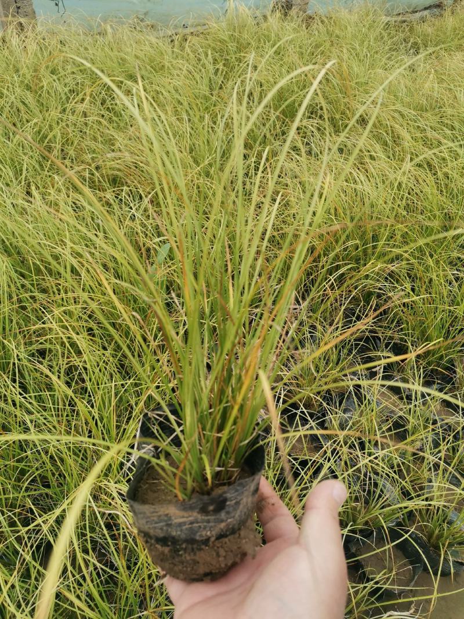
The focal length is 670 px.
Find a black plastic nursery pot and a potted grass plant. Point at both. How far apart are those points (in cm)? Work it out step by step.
Black plastic nursery pot: pixel (196, 522), depth ≈ 43.4 cm
Potted grass plant: pixel (220, 324), depth ≈ 48.8 cm
Gap in the image plane ≈ 12.7 cm
Depth gap = 48.8 - 43.4 = 5.4 cm
Distance = √(gap in the image plane² + depth gap²) = √(12.7² + 5.4²) = 13.8 cm
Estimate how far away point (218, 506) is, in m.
0.440
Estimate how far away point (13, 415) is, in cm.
66.7
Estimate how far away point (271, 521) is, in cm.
52.8
